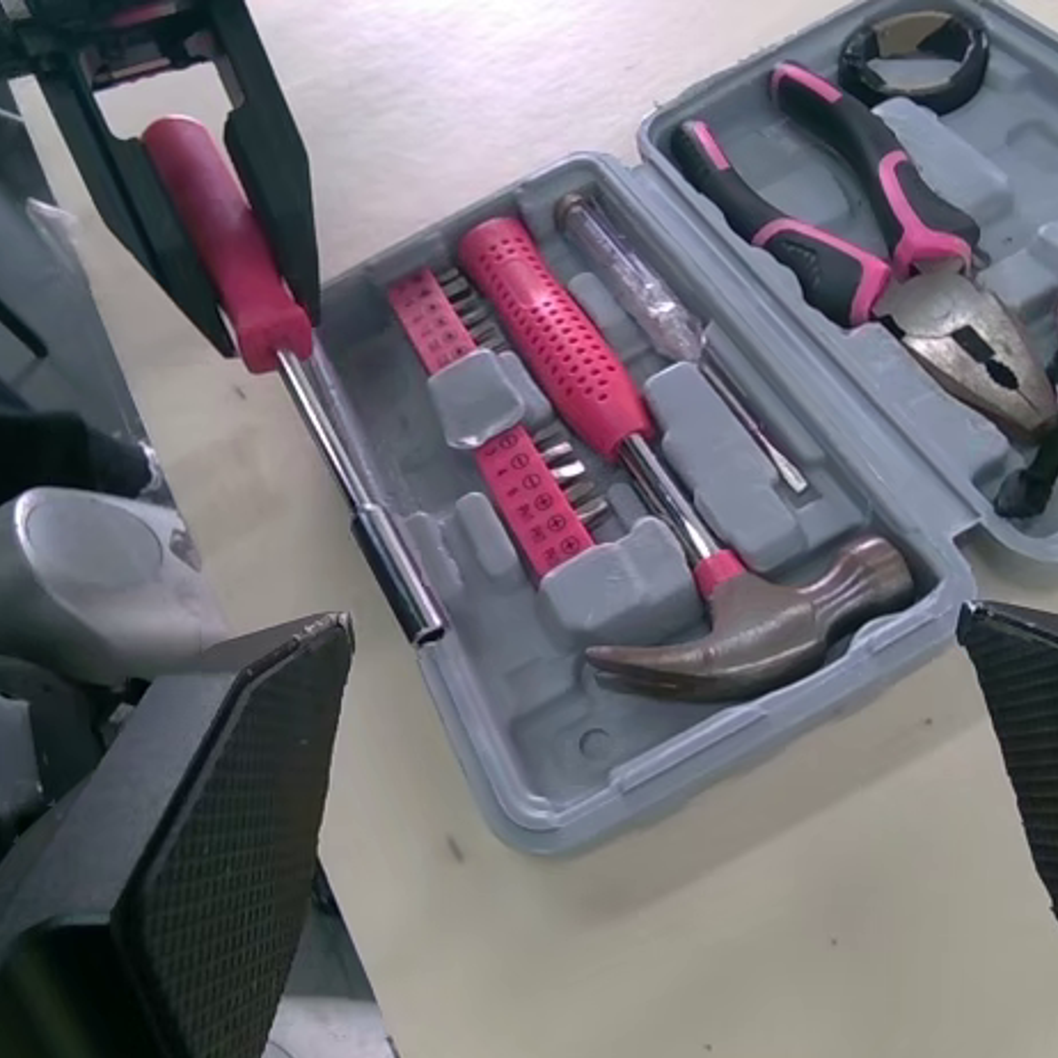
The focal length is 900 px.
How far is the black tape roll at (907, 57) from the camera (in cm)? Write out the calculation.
True size ~ 4.4 cm
Edges: (842, 51), (985, 66)
Size in pixels = sqrt((985 - 842)**2 + (66 - 51)**2) = 144 px
Distance = focal length * true size / size in pixels = 900 * 4.4 / 144 = 27.5 cm
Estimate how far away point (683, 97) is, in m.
0.295
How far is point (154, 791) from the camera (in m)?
0.064
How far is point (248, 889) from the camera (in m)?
0.072
